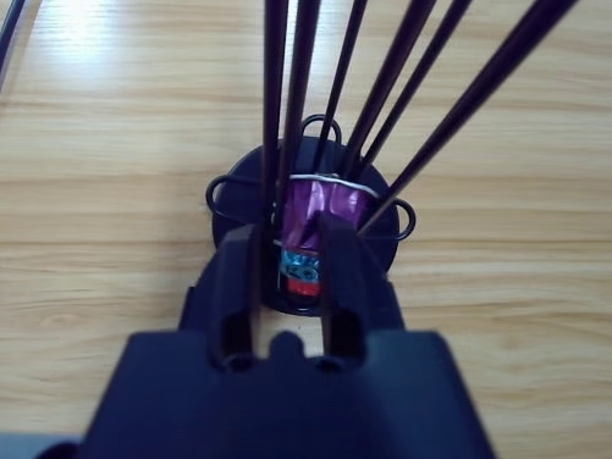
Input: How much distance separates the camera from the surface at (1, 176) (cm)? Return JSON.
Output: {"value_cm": 20.6}
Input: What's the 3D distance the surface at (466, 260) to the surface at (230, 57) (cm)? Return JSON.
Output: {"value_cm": 20.4}
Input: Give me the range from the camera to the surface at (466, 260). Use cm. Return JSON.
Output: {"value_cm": 22.9}
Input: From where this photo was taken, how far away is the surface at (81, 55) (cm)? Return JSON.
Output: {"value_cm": 23.7}
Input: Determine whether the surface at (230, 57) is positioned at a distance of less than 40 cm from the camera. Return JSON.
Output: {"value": true}
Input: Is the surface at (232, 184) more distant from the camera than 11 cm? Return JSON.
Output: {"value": true}
